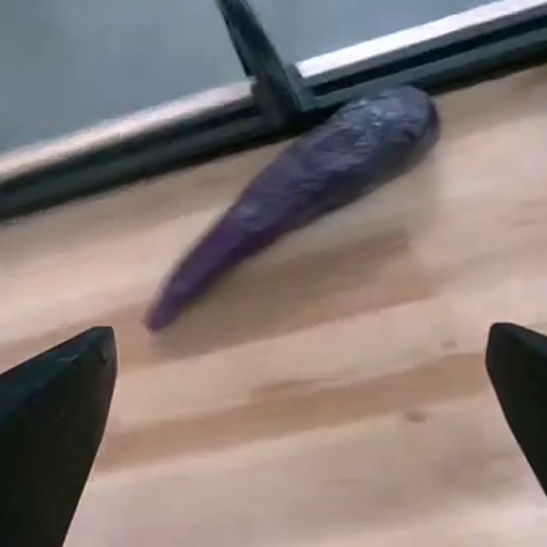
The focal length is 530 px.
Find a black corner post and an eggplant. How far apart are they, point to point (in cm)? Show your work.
Black corner post: pixel (249, 44), depth: about 25.6 cm
Eggplant: pixel (289, 203), depth: about 23.8 cm
Offset across the image: about 8.1 cm
Depth offset = 25.6 - 23.8 = 1.8 cm
Total distance = sqrt(offset across the image^2 + depth offset^2) = sqrt(8.1^2 + 1.8^2) = 8.3 cm
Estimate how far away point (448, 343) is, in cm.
22.9
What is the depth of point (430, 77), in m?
0.253
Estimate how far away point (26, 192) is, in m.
0.291
